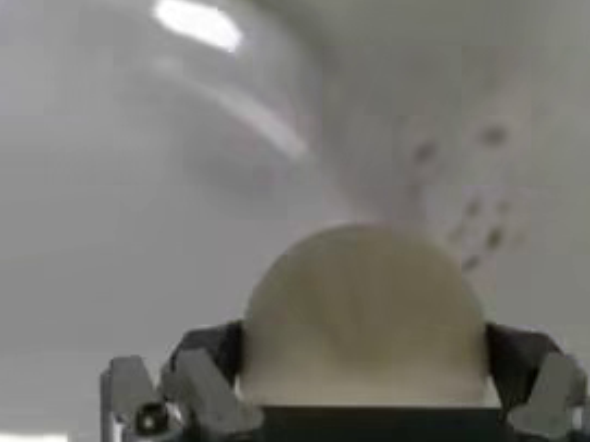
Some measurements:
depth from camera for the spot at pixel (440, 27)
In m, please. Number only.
0.382
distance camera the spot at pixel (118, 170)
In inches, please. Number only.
13.8
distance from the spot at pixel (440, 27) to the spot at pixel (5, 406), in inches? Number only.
11.4
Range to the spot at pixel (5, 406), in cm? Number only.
33.8
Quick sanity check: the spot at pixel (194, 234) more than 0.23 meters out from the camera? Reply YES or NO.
YES
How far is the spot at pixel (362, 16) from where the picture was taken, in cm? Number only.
37.5
